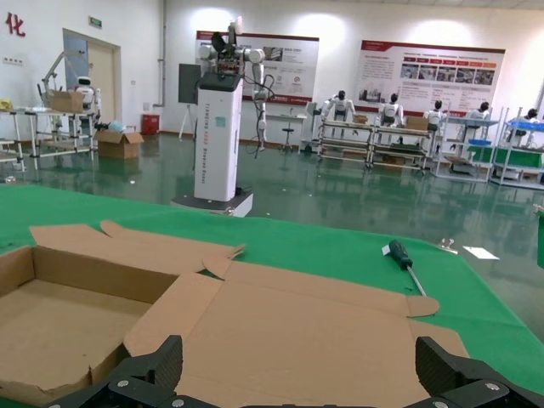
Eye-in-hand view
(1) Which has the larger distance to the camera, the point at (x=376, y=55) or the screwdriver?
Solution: The point at (x=376, y=55)
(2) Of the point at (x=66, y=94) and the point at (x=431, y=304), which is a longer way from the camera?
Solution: The point at (x=66, y=94)
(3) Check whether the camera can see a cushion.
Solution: No
